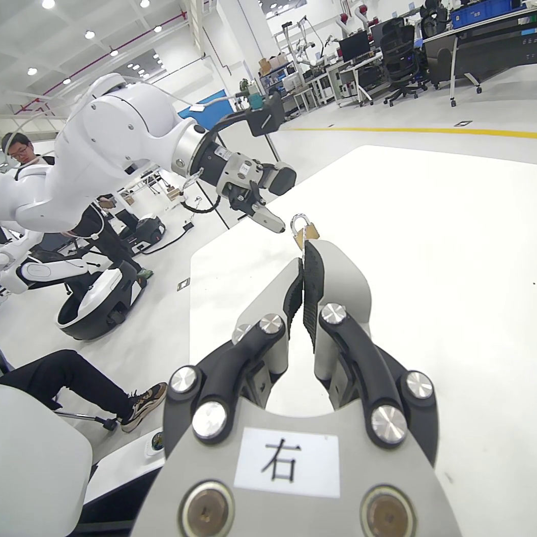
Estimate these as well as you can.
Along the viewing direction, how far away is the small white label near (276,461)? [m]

Relative to the camera, the small white label near (276,461) sits at a depth of 0.052 m.

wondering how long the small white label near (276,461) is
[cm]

In the real world, the longest dimension of the small white label near (276,461) is about 2.2 cm.

